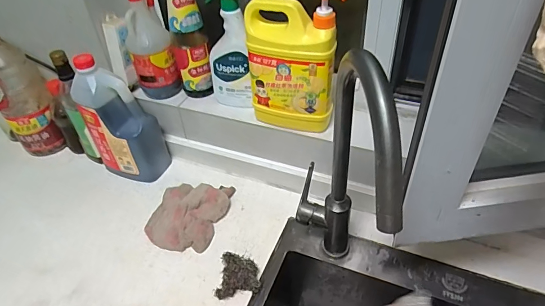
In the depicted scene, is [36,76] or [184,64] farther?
[36,76]

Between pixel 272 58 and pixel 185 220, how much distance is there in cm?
33.7

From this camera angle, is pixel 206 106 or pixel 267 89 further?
pixel 206 106

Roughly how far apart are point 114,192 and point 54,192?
0.147m

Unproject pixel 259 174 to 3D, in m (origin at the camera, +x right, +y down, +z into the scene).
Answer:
(-0.026, 0.045, 0.798)

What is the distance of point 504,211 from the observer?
47.5 cm

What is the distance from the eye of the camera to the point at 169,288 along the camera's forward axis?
2.091 ft

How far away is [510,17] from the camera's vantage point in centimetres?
31.1

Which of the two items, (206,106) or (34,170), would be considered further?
(34,170)

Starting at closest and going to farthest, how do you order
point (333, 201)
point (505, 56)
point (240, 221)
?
point (505, 56) < point (333, 201) < point (240, 221)

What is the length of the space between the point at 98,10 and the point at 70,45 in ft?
0.889

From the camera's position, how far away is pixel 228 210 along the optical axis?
754mm

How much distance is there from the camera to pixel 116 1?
792 mm

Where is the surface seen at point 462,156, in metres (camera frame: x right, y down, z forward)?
(0.196, 0.003, 0.396)

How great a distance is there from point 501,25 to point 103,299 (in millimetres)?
657

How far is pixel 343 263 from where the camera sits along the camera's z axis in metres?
0.671

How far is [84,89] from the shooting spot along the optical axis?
722mm

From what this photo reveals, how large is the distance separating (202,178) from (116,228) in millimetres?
197

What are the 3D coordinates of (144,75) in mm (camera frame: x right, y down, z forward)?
(-260, -157, 780)

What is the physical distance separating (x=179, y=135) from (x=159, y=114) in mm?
63

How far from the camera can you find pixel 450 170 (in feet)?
1.340

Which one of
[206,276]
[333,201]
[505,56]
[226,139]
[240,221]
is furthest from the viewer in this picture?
[226,139]

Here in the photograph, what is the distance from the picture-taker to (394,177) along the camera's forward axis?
33.0cm
